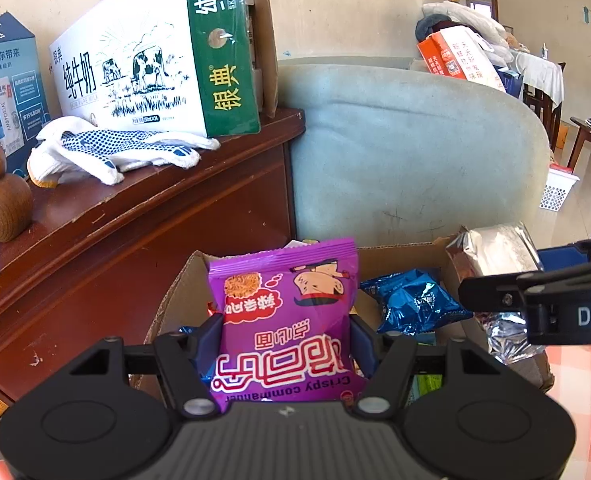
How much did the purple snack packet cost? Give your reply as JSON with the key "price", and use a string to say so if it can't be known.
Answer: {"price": "can't tell from the photo"}
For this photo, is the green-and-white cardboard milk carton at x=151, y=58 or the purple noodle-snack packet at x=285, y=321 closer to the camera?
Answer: The purple noodle-snack packet.
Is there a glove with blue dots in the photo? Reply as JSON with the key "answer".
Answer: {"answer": "yes"}
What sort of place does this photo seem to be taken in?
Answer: Indoors, in a home-like room
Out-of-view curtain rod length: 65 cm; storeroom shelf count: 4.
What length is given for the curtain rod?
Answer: 65 cm
